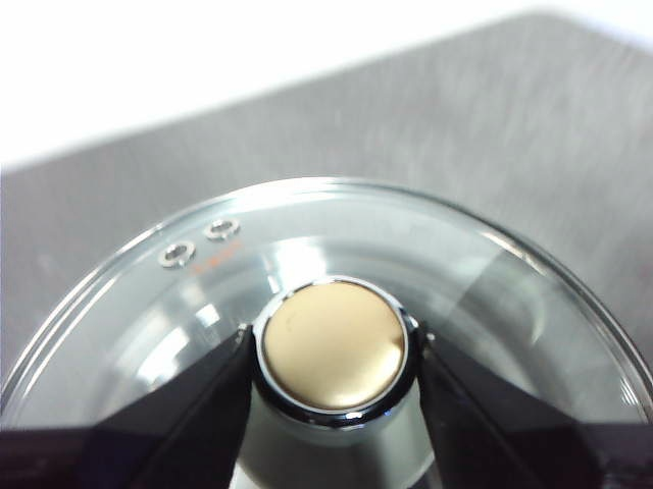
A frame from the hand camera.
Quick one: depth of the surface at (268, 400)?
Answer:
10.9 cm
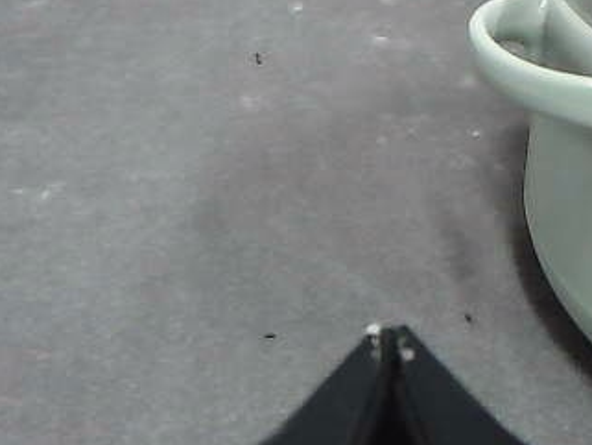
Quick one: depth of the surface at (93, 26)?
Answer:
57.8 cm
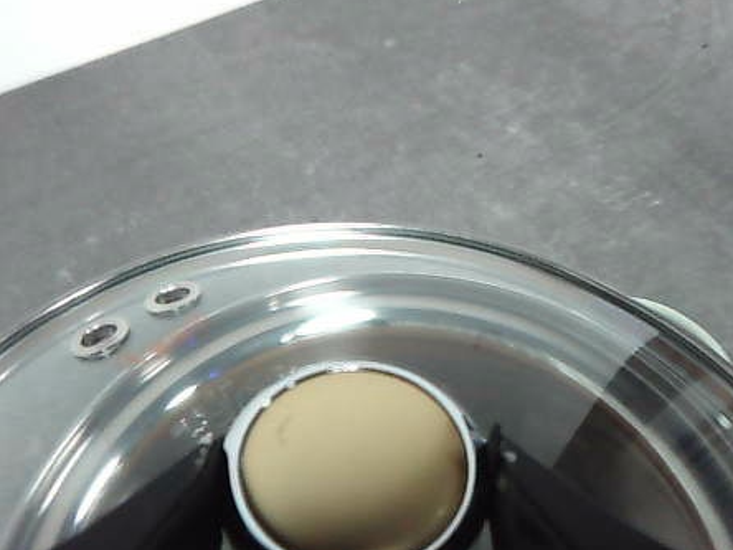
Quick one: depth of the surface at (151, 331)?
Answer:
18.5 cm
